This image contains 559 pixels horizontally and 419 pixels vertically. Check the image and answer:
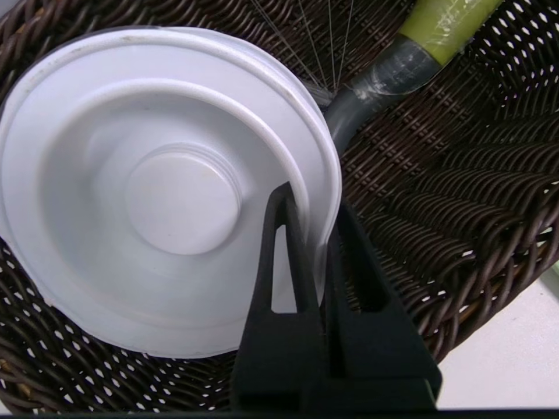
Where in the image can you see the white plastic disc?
(181, 198)

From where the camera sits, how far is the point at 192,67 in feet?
0.43

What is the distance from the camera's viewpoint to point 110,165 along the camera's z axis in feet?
0.54

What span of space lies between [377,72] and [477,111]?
0.11m

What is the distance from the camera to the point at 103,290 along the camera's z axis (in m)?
0.17

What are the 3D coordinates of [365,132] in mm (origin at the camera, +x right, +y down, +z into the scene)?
(51, -46, 223)

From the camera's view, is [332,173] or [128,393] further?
[128,393]

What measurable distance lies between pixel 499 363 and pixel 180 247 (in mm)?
198

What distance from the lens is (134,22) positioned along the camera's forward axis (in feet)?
0.57

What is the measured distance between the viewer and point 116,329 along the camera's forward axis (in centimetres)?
16.9

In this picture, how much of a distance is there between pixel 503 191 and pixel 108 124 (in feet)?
0.54

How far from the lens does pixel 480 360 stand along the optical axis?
22.3 centimetres

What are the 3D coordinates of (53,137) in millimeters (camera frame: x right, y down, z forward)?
(-86, -28, 143)

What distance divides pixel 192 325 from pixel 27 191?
0.09 meters

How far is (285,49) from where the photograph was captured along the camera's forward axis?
0.755 ft

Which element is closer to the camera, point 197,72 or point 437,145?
point 197,72

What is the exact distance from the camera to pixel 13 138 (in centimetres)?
14.3

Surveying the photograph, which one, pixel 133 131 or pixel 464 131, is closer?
pixel 133 131
